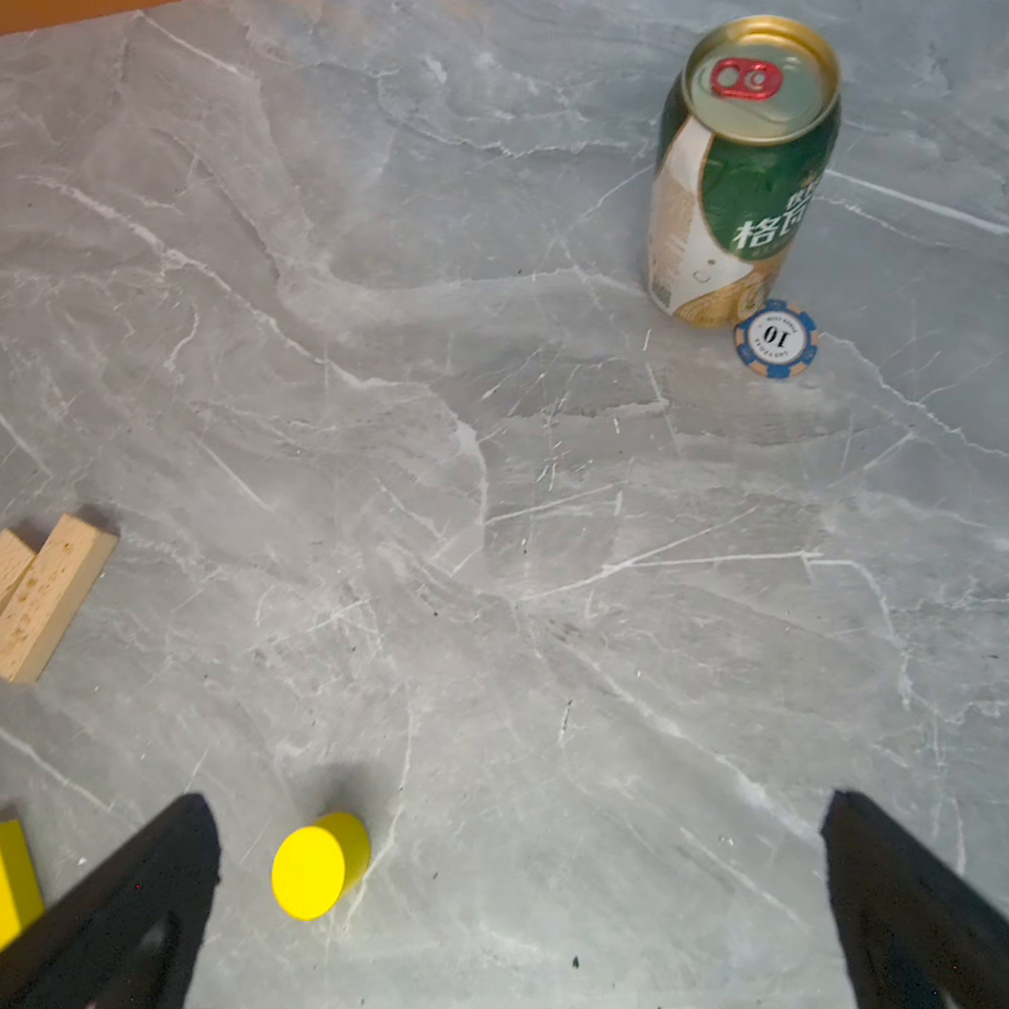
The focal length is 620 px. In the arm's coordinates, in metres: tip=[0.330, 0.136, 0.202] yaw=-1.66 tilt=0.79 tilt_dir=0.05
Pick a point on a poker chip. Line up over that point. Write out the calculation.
Poker chip: at (775, 339)
Going straight down, the gripper lands at: (571, 734)
Gap right in the picture ≈ 0.108 m
Gap up in the picture ≈ 0.173 m
Picture right, in the arm's axes = (cos(yaw), sin(yaw)) = (cos(-1.66), sin(-1.66)) = (-0.089, -0.996)
Picture up, in the arm's axes = (-sin(yaw), cos(yaw)) = (0.996, -0.089)
Move = gap right × picture right + gap up × picture up = 0.108 × (-0.089, -0.996) + 0.173 × (0.996, -0.089) = (0.163, -0.123) m
New position = tip + move = (0.330, 0.136) + (0.163, -0.123) = (0.493, 0.013) m
Distance to move = √(0.163² + (-0.123)²) = 0.204 m
Lined up already (within 0.02 m)? 0.204 ≥ 0.02, so no
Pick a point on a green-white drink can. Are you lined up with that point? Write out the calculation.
Green-white drink can: at (746, 178)
Going straight down, the gripper lands at: (571, 734)
Gap right in the picture ≈ 0.073 m
Gap up in the picture ≈ 0.181 m
Picture right, in the arm's axes = (cos(yaw), sin(yaw)) = (cos(-1.66), sin(-1.66)) = (-0.089, -0.996)
Picture up, in the arm's axes = (-sin(yaw), cos(yaw)) = (0.996, -0.089)
Move = gap right × picture right + gap up × picture up = 0.073 × (-0.089, -0.996) + 0.181 × (0.996, -0.089) = (0.174, -0.089) m
New position = tip + move = (0.330, 0.136) + (0.174, -0.089) = (0.504, 0.047) m
Distance to move = √(0.174² + (-0.089)²) = 0.195 m
Lined up (within 0.02 m)? 0.195 ≥ 0.02, so no
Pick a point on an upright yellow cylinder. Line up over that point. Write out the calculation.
Upright yellow cylinder: at (319, 863)
Going straight down, the gripper lands at: (571, 734)
Gap right in the picture ≈ -0.098 m
Gap up in the picture ≈ -0.043 m
Picture right, in the arm's axes = (cos(yaw), sin(yaw)) = (cos(-1.66), sin(-1.66)) = (-0.089, -0.996)
Picture up, in the arm's axes = (-sin(yaw), cos(yaw)) = (0.996, -0.089)
Move = gap right × picture right + gap up × picture up = -0.098 × (-0.089, -0.996) + (-0.043) × (0.996, -0.089) = (-0.034, 0.101) m
New position = tip + move = (0.330, 0.136) + (-0.034, 0.101) = (0.296, 0.237) m
Distance to move = √((-0.034)² + 0.101²) = 0.107 m
Lined up already (within 0.02 m)? 0.107 ≥ 0.02, so no
